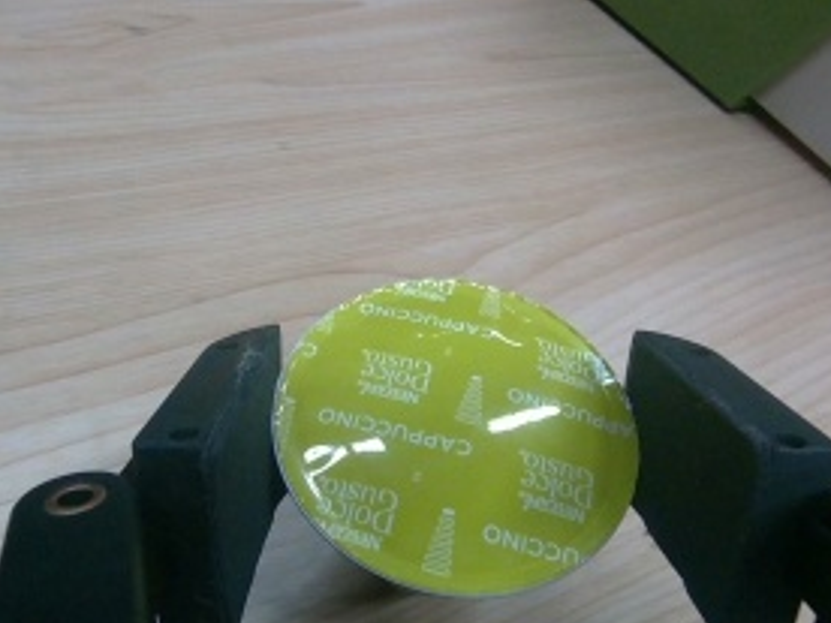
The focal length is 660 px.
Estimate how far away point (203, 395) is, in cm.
7.9
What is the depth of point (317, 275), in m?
0.18
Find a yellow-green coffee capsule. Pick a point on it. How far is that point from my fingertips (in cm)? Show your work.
Where the fingertips would meet: pixel (450, 402), depth ≈ 11.4 cm
Yellow-green coffee capsule: pixel (383, 425), depth ≈ 8.7 cm
Ahead = object depth − fingertip depth = 8.7 − 11.4 = -2.7 cm
Right of the fingertips ≈ -1.1 cm
Down from the fingertips ≈ 0.1 cm
Total distance = √(ahead² + right² + down²) = √((-2.7)² + (-1.1)² + 0.1²) = 2.9 cm
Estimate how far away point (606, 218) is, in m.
0.21
